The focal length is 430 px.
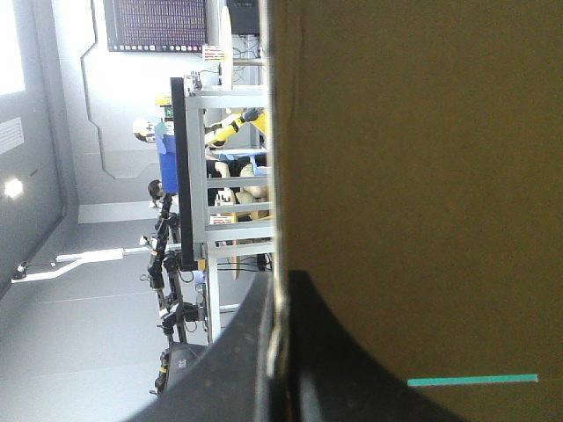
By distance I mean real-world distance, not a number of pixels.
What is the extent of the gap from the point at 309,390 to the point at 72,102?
4953 millimetres

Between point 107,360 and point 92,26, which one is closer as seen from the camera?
point 107,360

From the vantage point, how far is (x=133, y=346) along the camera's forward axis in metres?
3.25

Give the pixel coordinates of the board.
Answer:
(413, 175)

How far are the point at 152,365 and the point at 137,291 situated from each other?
2.812 ft

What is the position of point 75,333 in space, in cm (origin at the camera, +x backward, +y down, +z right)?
(-334.2, 110.0, -154.1)

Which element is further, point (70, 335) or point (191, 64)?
point (191, 64)

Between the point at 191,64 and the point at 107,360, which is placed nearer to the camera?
the point at 107,360

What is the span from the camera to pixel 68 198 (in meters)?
4.74

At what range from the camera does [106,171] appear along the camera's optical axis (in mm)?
4723

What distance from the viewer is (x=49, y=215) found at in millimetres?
4532

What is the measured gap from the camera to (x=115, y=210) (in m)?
4.87

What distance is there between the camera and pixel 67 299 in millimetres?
3686

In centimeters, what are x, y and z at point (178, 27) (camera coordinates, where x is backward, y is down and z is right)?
(-447.2, -165.6, -101.8)

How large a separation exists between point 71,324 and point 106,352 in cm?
45.0

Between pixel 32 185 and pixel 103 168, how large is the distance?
2.383 ft

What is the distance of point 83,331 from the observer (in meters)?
3.38

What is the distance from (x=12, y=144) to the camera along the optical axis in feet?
12.67
